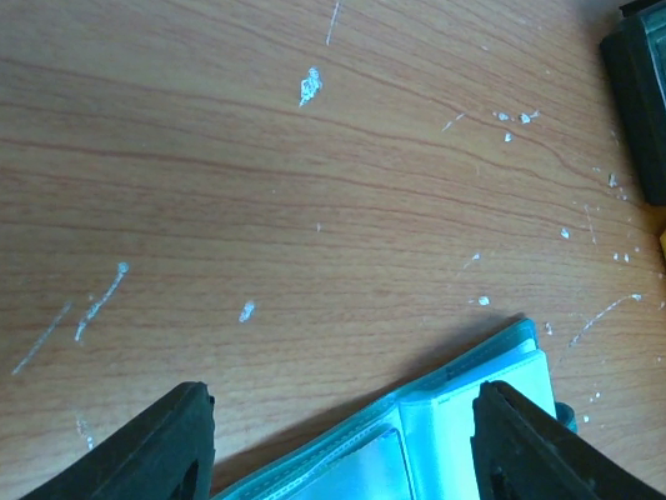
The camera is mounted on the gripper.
(1) State how much farther from the camera the spot at pixel (256, 431) is than the spot at pixel (110, 178). [cm] Digits only.
Solution: 2.2
(2) Which lies at the greater depth: the spot at pixel (401, 230) or the spot at pixel (80, 375)?
Solution: spot at pixel (401, 230)
(3) Which one's further back, the spot at pixel (577, 111) or the spot at pixel (521, 411)?
Solution: spot at pixel (577, 111)
(4) For this image, determine the depth of the spot at pixel (419, 435). [cm] Digits only.
Solution: 16.2
(5) If you measured straight from the spot at pixel (110, 178) to the spot at pixel (521, 411) with a ruler, what would you get? [cm] Digits only.
Solution: 10.2
